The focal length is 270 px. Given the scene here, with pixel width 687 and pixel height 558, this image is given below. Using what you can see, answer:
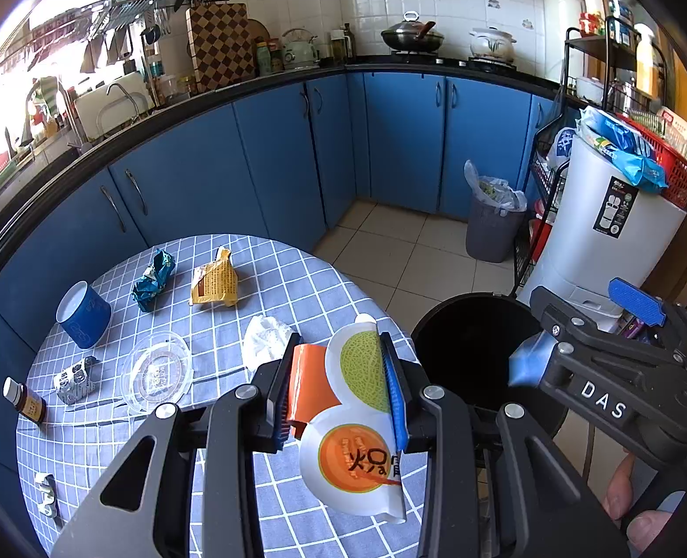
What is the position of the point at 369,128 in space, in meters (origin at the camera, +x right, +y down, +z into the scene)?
(0.129, -0.727, 1.167)

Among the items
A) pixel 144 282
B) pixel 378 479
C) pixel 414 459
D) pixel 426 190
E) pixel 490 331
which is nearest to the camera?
pixel 378 479

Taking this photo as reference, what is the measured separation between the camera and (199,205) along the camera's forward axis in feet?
1.99

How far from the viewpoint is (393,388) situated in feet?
0.27

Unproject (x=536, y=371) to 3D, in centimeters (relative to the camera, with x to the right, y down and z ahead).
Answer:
(11.8, 5.6, 12.7)

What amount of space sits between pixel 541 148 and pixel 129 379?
4.378 feet

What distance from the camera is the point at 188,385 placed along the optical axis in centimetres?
19.8

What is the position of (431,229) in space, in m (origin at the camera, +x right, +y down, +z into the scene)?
(0.443, -0.248, 1.307)

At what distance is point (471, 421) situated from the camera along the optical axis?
0.218 feet

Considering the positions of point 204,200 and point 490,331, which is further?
point 204,200

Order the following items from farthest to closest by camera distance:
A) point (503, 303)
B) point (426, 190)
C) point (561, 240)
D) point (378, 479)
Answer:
point (426, 190)
point (561, 240)
point (503, 303)
point (378, 479)

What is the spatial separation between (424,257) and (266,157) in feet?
2.56

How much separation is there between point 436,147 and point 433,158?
58 millimetres

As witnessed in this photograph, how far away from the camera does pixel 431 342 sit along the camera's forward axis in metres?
0.35

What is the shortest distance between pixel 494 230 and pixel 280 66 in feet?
4.53

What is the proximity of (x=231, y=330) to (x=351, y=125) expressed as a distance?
125.3 centimetres

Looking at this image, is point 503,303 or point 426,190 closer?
point 503,303

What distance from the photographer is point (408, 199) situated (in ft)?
4.46

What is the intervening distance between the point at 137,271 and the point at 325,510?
1.248ft

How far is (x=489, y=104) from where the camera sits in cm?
83.6

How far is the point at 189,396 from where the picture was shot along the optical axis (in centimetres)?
19.1

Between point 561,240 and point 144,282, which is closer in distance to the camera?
point 144,282

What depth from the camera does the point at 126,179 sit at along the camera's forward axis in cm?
39.7
